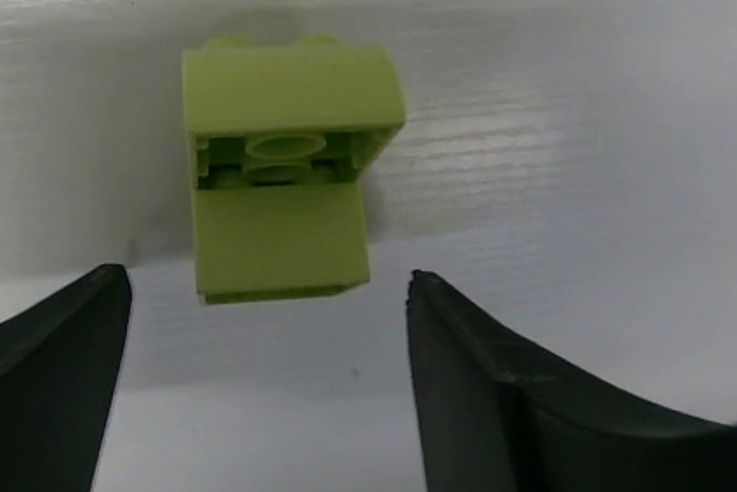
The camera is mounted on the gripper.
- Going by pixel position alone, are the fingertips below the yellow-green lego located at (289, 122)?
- yes
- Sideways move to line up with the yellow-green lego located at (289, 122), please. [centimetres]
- right by 0.7 centimeters
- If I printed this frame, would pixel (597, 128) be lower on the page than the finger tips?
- no
